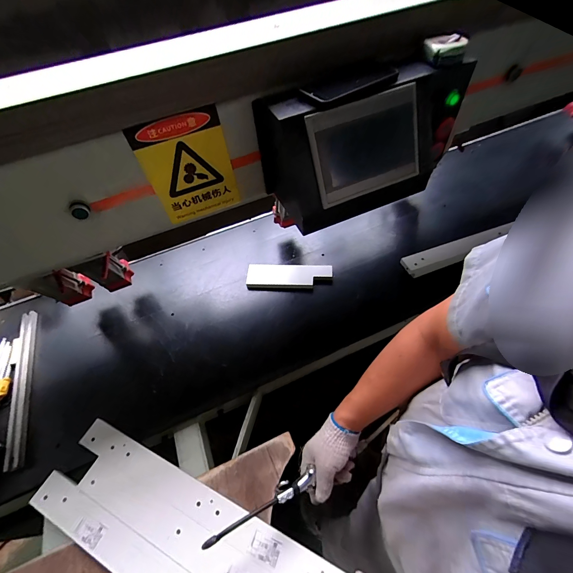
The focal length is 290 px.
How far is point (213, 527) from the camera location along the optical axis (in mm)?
518

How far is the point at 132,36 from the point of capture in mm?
1048

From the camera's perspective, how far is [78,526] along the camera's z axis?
0.532 m

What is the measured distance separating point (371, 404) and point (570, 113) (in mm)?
1289

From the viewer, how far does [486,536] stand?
8.66 inches

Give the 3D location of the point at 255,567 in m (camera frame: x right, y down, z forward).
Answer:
(-0.051, 0.465, 0.485)

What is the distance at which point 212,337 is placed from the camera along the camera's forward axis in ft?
2.464

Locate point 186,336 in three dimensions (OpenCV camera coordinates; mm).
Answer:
(-257, 128, 754)

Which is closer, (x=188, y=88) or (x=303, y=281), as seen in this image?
(x=188, y=88)

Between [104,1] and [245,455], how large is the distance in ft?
4.655

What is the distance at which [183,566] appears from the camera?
1.614ft

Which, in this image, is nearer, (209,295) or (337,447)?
(337,447)

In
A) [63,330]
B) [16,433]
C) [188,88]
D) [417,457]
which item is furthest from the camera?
[63,330]

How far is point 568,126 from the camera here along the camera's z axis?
1029 mm

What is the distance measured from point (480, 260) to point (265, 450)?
0.520 metres

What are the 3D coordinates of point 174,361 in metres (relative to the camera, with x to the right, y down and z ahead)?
(-0.276, 0.184, 0.722)

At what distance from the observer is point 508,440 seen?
0.205 metres

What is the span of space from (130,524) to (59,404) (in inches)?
14.94

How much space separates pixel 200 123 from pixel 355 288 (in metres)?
0.537

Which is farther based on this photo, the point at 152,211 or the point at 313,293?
the point at 313,293

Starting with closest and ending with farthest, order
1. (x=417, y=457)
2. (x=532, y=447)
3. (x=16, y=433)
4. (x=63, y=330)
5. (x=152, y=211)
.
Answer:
(x=532, y=447)
(x=417, y=457)
(x=152, y=211)
(x=16, y=433)
(x=63, y=330)

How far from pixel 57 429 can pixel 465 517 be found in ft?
2.730

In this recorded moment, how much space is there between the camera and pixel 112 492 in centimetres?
55.9
